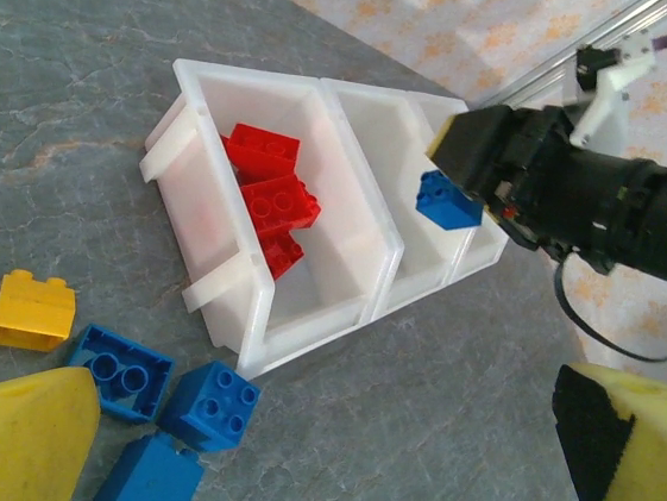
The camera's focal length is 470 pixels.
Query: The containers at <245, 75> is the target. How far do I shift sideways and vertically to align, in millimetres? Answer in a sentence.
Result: The gripper is lined up with the containers at <245, 75> once it moves 50 mm left and 23 mm up.
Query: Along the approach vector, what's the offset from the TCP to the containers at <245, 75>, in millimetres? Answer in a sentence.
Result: The remaining forward travel before the fingers are even with the containers at <245, 75> is 235 mm.
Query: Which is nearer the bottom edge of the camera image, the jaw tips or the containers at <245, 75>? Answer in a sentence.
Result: The jaw tips are nearer the bottom of the camera image than the containers at <245, 75>.
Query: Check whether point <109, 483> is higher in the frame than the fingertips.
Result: No.
